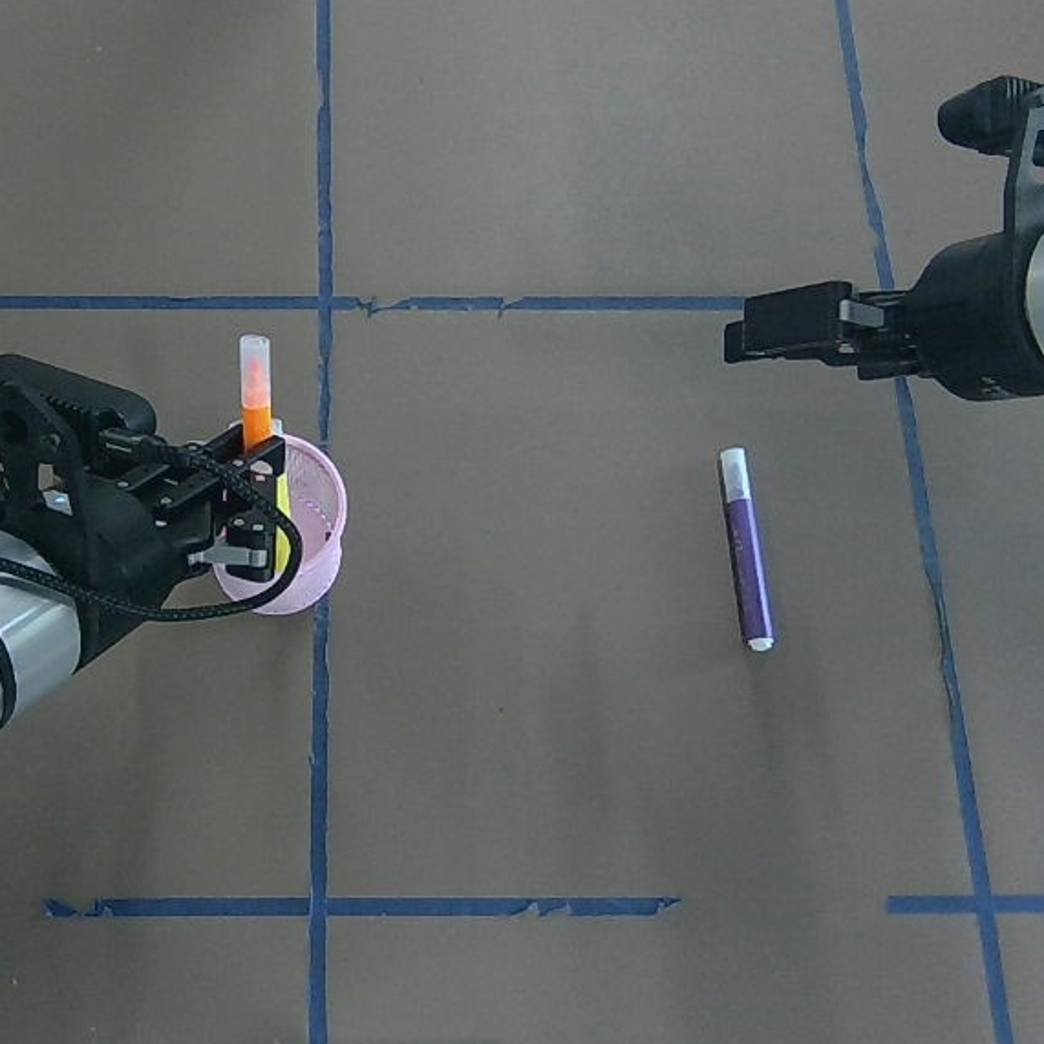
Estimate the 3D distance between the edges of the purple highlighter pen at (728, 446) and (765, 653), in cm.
13.8
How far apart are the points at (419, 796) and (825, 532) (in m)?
0.321
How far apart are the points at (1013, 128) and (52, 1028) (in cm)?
67.8
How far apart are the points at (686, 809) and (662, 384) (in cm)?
28.3
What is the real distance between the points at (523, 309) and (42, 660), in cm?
49.8
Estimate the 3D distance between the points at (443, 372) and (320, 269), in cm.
11.5
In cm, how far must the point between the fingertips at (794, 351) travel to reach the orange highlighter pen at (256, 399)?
29.6
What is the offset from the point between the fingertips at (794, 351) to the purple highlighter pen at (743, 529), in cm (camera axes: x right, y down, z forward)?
1.2, 10.5, 13.1
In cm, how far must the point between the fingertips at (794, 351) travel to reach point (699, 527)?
17.7
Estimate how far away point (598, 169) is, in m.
0.938
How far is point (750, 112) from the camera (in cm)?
96.0
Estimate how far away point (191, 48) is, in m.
0.975
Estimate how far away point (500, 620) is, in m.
0.820
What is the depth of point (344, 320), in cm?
89.5
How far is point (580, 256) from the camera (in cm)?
91.2
